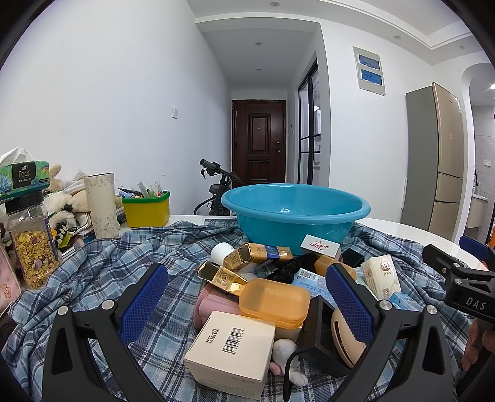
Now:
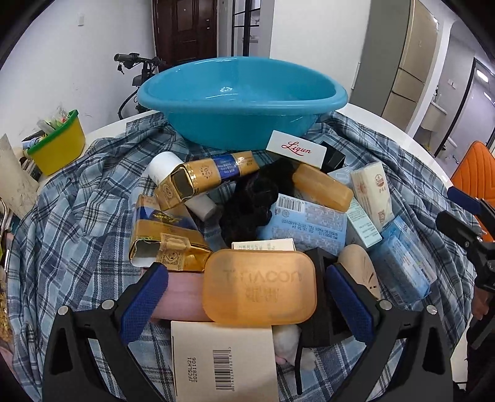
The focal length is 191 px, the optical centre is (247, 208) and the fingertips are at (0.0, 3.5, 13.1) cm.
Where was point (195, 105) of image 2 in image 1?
[259, 213]
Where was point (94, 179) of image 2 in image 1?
[175, 245]
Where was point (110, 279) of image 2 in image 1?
[169, 299]
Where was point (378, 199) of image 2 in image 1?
[382, 280]
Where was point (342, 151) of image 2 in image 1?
[365, 256]
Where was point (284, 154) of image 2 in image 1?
[311, 249]
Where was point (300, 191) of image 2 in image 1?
[317, 271]
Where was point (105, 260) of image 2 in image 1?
[171, 287]
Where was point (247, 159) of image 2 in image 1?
[286, 251]
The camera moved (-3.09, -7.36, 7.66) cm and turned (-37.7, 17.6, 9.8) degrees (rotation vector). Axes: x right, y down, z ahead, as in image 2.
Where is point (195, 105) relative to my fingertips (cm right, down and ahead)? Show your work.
Match in image 1: (259, 213)
Lens distortion: too large to triangulate
Estimated depth ≈ 16.3 cm
Right of the camera ≈ -5.1 cm
Down from the camera ≈ -10.2 cm
From the fingertips = (right, down, depth) - fingertips = (-5.1, -10.2, 16.3) - (0.0, 3.5, 13.1) = (-5.1, -13.7, 3.2) cm
Between the fingers? no
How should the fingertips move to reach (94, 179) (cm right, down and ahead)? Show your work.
Match in image 1: (175, 245)
Lens distortion: too large to triangulate
Estimated depth ≈ 21.6 cm
Right of the camera ≈ -23.0 cm
Down from the camera ≈ -4.4 cm
From the fingertips = (right, down, depth) - fingertips = (-23.0, -4.4, 21.6) - (0.0, 3.5, 13.1) = (-23.0, -7.9, 8.5) cm
Between the fingers? no
